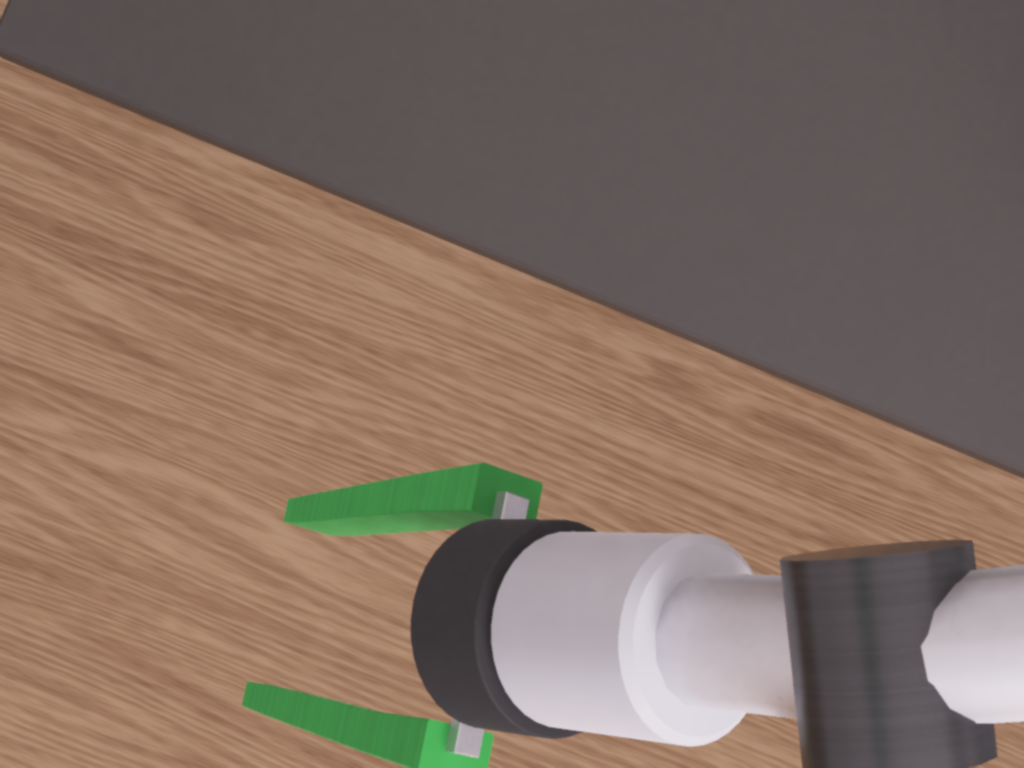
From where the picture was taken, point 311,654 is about 1.74 meters away.
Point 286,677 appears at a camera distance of 1.74 meters.
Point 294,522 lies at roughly 0.73 meters from the camera.
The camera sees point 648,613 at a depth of 0.54 meters.
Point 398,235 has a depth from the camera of 1.76 meters.
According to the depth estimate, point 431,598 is 0.61 meters from the camera.
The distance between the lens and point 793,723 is 1.74 meters.
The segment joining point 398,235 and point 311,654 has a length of 0.40 meters.
